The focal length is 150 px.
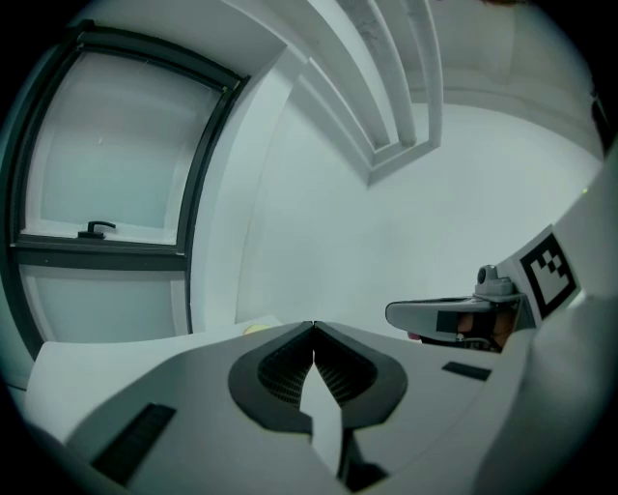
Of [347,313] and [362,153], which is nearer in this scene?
[362,153]

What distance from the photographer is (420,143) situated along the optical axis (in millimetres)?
777

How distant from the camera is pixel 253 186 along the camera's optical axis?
394 millimetres

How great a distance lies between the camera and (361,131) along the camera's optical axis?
81.1cm

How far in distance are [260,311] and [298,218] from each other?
0.425 meters

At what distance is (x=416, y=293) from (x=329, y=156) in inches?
36.62

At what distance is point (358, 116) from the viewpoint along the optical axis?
73.2 cm

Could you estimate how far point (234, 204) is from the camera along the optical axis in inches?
14.39

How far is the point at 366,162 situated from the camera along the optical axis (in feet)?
3.104

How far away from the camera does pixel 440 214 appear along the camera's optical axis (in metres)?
0.711

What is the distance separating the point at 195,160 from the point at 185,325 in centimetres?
81.3

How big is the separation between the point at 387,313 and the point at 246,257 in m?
0.450

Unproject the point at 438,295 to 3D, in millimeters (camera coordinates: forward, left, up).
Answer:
(678, -762, -281)

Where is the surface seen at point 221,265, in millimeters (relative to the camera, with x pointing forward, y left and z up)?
(380, 255, -50)

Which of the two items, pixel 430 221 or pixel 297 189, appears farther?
pixel 430 221

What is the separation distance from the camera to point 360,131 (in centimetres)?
80.3

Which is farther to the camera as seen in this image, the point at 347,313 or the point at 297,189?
the point at 347,313
